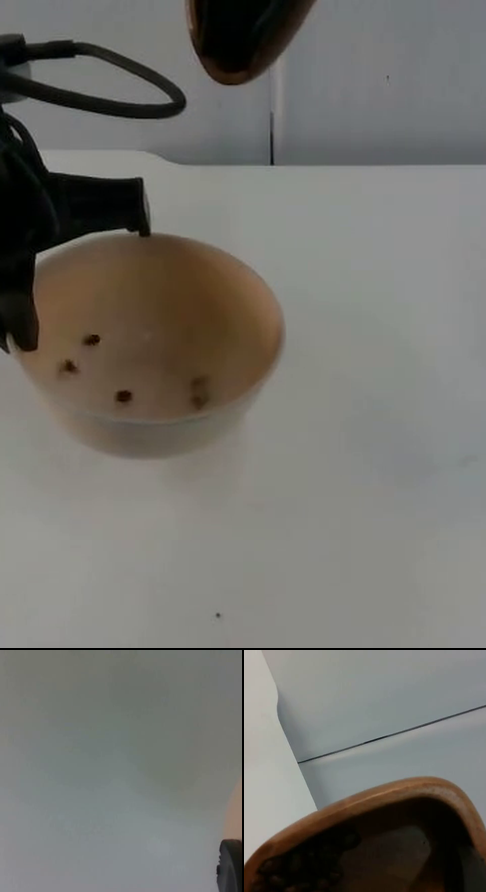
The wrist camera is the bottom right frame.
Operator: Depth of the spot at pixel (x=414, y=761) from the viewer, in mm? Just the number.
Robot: 519
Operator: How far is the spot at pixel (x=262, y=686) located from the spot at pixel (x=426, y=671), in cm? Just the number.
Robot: 26.7
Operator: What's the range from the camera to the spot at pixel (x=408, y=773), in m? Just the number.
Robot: 0.523
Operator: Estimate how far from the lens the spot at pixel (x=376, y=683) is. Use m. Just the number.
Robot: 0.488
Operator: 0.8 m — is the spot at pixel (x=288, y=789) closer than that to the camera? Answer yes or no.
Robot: yes
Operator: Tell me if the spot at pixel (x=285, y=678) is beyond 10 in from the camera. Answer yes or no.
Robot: yes
